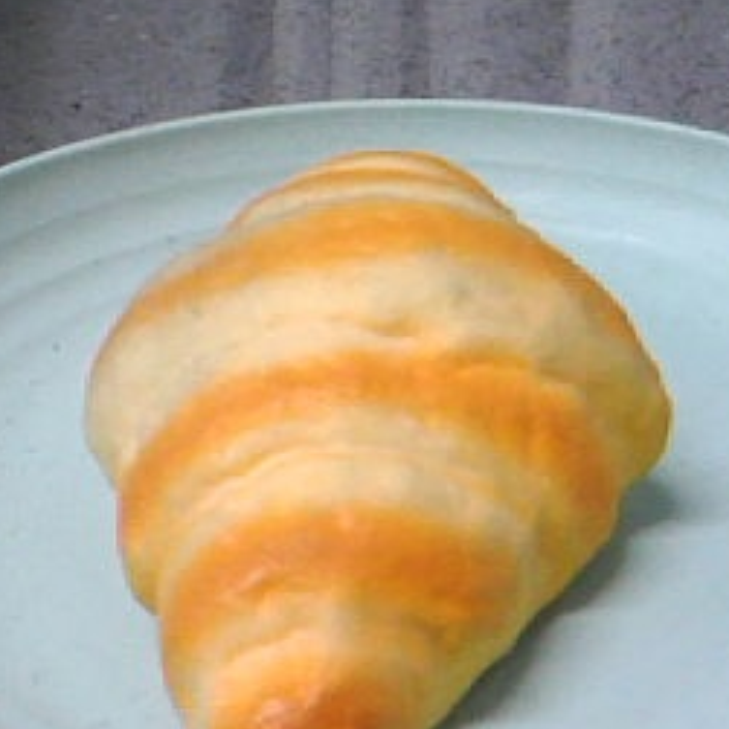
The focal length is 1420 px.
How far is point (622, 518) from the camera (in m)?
0.23
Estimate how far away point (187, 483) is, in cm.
18.5
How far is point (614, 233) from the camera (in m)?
0.29
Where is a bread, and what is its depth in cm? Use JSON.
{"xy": [373, 416], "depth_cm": 18.2}
